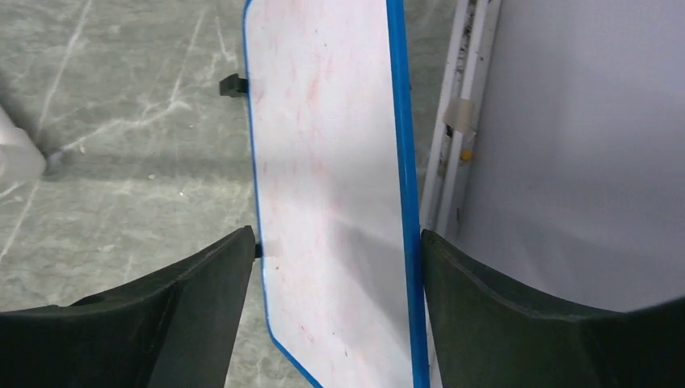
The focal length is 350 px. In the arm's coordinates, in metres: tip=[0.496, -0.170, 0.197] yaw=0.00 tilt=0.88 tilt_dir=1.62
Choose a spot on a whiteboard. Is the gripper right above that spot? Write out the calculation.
Whiteboard: pixel (326, 65)
Spot straight below the gripper: (341, 228)
Error right in the picture ≈ -0.009 m
Error up in the picture ≈ 0.086 m
Picture right, in the arm's axes = (cos(yaw), sin(yaw)) = (cos(0.00), sin(0.00)) = (1.000, 0.000)
Picture up, in the arm's axes = (-sin(yaw), cos(yaw)) = (0.000, 1.000)
Move = error right * picture right + error up * picture up = -0.009 * (1.000, 0.000) + 0.086 * (0.000, 1.000) = (-0.009, 0.086) m
Goal = tip + move = (0.496, -0.170) + (-0.009, 0.086) = (0.487, -0.084) m
Distance to move = sqrt((-0.009)^2 + 0.086^2) = 0.086 m
Lined up (within 0.02 m)? 0.086 >= 0.02, so no
